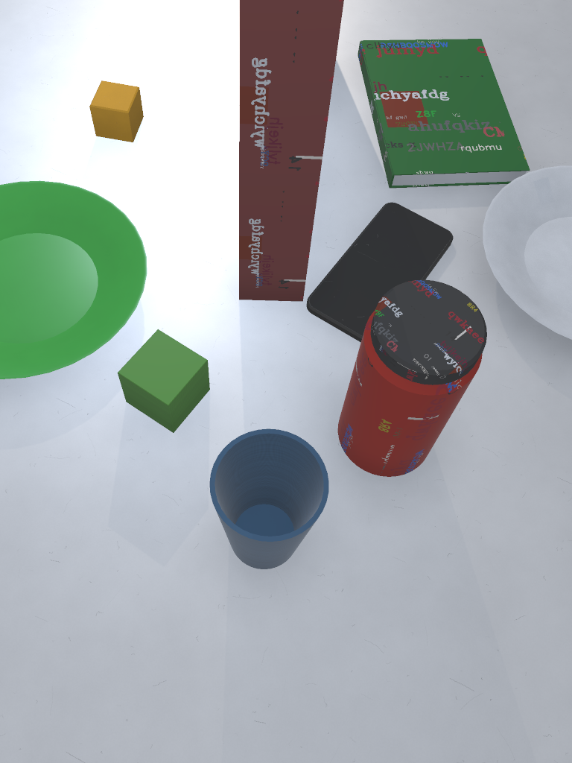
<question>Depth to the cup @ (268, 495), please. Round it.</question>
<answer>Maybe 19 inches.</answer>
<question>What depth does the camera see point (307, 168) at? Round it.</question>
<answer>Around 18 inches.</answer>
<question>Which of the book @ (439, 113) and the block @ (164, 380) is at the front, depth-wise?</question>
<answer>The block, it seems.</answer>
